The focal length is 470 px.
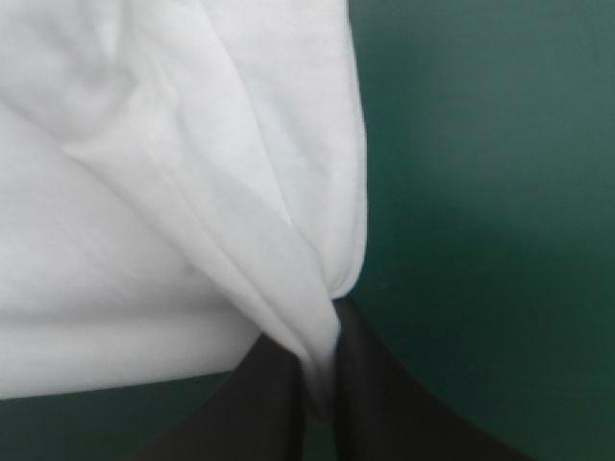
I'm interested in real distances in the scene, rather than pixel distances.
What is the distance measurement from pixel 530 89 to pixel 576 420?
0.276 ft

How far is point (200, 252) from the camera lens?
10.5cm

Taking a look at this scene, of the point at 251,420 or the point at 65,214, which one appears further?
the point at 65,214

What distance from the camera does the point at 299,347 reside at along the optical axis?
0.315 feet

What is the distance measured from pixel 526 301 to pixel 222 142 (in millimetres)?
80

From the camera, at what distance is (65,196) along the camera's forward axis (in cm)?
11.0

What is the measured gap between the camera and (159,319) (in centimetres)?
12.0

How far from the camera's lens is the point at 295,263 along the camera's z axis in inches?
4.19

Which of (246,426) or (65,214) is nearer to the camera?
(246,426)

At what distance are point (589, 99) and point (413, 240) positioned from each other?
0.152 ft

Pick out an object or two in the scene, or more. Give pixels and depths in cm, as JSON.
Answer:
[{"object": "T-shirt", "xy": [241, 221], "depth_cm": 10.5}]

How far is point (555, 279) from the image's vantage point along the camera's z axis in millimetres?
111

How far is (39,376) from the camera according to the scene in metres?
0.125

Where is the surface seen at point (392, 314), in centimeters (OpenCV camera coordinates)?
(2.1, 2.6, 11.8)

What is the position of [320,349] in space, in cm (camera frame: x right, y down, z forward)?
(0.3, 3.0, 10.1)

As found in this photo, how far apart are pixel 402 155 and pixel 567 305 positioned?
53mm

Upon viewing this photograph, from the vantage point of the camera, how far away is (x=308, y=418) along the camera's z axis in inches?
4.24
